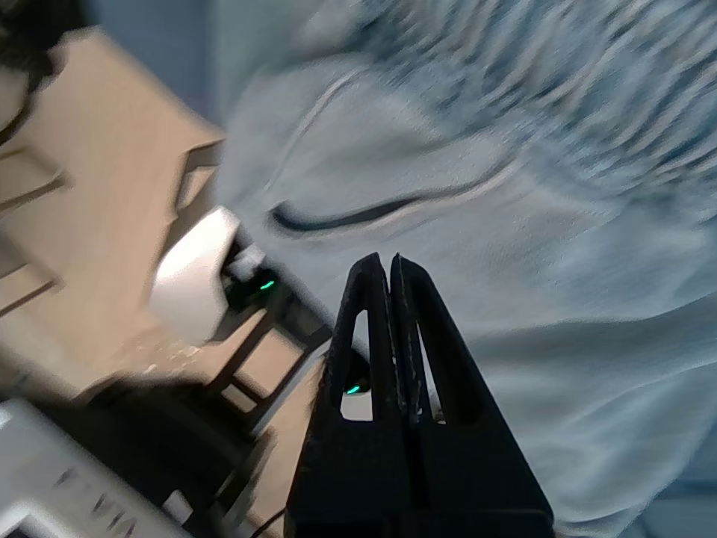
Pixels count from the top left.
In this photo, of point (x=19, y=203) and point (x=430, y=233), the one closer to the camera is point (x=430, y=233).
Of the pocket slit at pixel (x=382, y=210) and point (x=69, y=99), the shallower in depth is the pocket slit at pixel (x=382, y=210).
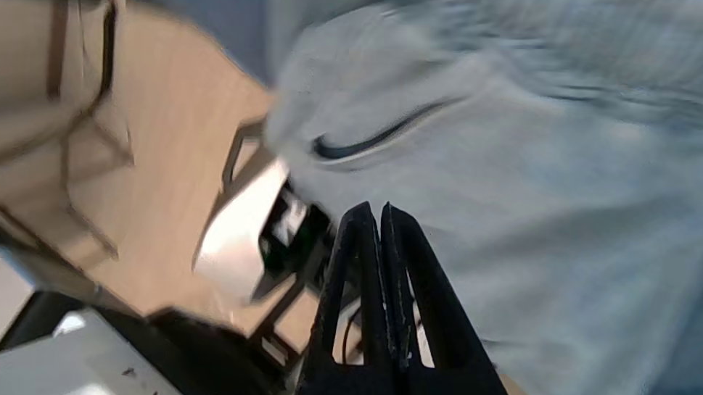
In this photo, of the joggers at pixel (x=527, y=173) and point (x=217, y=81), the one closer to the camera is the joggers at pixel (x=527, y=173).
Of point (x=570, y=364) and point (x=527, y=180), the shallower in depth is point (x=527, y=180).
